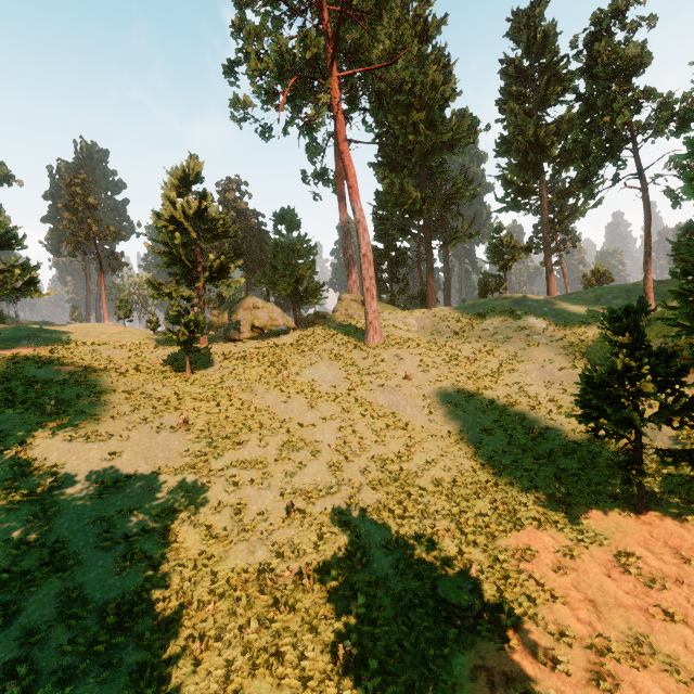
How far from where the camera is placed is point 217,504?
47.9 ft

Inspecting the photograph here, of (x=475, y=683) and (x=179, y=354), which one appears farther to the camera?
(x=179, y=354)

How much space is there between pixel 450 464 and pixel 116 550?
14950mm

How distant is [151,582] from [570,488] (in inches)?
702

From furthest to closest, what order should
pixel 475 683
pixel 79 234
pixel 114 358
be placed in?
pixel 79 234, pixel 114 358, pixel 475 683

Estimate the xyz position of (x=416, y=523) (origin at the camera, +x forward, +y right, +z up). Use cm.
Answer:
(1445, 291, -734)

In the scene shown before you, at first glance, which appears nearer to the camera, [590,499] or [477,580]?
[477,580]

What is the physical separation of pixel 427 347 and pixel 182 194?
25411 mm

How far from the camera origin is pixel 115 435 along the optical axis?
16.9 m

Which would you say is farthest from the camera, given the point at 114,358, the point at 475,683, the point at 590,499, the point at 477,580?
the point at 114,358

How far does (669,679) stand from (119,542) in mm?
16802

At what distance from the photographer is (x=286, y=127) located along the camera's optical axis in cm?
2784

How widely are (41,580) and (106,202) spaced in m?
87.7

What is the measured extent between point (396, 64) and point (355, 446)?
31.7 metres

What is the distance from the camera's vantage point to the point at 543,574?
12.4 m

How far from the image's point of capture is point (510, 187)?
45406 mm

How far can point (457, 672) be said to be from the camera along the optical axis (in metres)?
9.71

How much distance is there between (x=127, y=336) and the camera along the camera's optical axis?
3550 cm

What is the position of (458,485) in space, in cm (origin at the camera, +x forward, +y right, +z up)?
(1700, 545, -677)

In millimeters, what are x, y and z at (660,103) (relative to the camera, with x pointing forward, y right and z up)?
(23250, 21034, 16311)

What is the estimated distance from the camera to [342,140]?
28.6 metres

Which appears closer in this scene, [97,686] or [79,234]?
[97,686]

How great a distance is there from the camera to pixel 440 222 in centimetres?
6438
